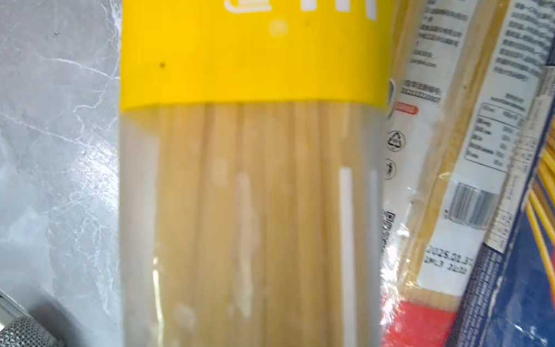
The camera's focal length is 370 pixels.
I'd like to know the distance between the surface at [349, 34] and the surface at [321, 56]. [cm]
My estimate is 0.7 centimeters.
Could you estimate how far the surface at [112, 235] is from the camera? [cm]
That's 25.5 centimeters.
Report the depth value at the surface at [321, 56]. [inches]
It's roughly 2.4 inches from the lens.
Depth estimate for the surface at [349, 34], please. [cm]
Roughly 6.4 centimeters.
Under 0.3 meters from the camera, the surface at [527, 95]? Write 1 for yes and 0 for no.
1
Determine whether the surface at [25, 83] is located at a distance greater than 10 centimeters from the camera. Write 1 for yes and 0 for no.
1
